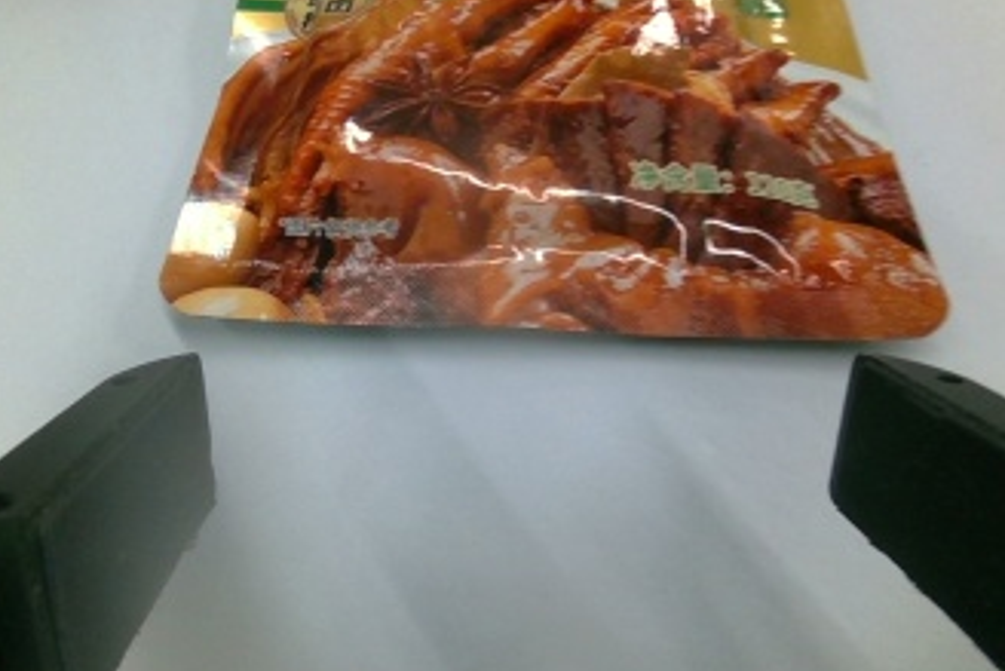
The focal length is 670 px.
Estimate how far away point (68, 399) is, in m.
0.137
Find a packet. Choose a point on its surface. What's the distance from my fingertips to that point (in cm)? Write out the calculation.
Where the fingertips would meet: at (511, 375), depth ≈ 11.2 cm
Packet: at (546, 148), depth ≈ 15.0 cm
Ahead = object depth - fingertip depth = 15.0 - 11.2 = 3.8 cm
Right of the fingertips ≈ 1.1 cm
Down from the fingertips ≈ -4.9 cm
Straight-line distance = √(ahead² + right² + down²) = √(3.8² + 1.1² + (-4.9)²) = 6.3 cm
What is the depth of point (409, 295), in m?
0.139
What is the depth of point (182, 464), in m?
0.084
